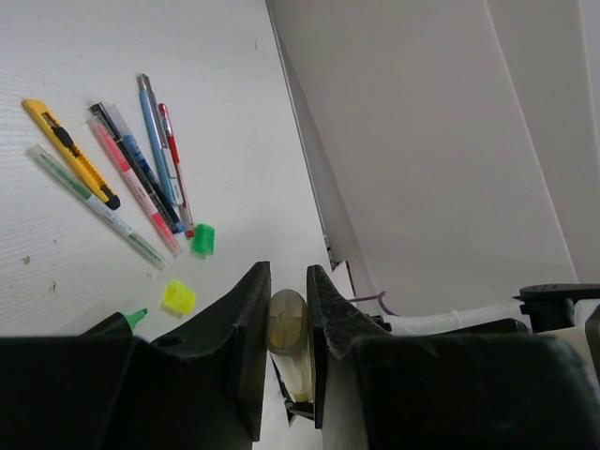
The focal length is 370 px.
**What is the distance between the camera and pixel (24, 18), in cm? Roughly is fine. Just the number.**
29

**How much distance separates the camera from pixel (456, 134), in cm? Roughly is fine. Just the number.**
76

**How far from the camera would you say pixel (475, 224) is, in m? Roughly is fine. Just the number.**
0.79

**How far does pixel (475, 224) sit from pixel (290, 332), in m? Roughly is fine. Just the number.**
0.77

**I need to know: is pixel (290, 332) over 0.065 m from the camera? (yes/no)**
yes

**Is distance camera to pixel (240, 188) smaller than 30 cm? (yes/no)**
no

